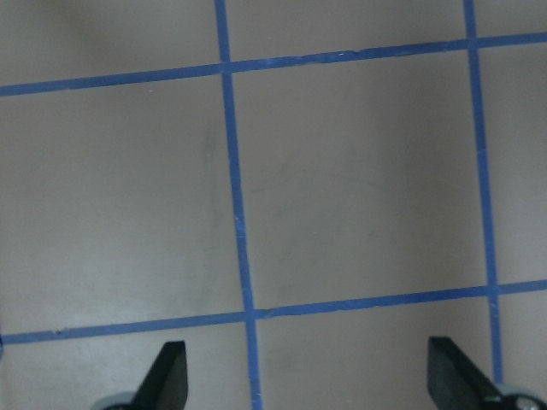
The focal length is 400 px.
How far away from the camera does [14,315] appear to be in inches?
15.13

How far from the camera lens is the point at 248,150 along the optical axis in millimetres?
383

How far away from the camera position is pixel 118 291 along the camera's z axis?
385mm

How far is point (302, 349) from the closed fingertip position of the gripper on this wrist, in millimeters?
245

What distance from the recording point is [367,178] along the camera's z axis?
1.264 ft

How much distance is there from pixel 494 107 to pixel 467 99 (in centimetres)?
2.7

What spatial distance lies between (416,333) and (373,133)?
0.201 m

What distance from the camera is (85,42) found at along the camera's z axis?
0.377m

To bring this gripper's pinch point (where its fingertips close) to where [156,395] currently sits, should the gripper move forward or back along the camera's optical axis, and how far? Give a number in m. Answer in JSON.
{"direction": "back", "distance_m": 0.050}

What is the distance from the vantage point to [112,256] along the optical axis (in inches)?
15.11

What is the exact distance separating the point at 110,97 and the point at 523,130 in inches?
15.75

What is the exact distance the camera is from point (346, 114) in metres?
0.383

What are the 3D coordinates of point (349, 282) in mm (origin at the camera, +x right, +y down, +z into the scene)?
(73, 75, 388)

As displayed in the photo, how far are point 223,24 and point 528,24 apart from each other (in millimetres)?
295

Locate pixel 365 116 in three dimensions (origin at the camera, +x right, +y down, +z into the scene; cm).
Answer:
(8.7, -8.5, 38.3)

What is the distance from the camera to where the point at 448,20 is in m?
0.382

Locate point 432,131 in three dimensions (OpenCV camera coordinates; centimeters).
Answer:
(15.2, -7.1, 38.5)

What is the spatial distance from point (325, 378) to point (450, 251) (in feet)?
0.575

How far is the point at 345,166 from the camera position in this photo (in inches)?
15.14

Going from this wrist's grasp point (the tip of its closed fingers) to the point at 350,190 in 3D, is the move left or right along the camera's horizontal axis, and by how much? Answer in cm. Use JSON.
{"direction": "right", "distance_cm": 6.1}

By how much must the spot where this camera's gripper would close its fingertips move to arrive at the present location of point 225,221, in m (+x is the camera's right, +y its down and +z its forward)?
(-0.060, -0.042, 0.224)

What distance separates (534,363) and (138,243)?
1.343ft
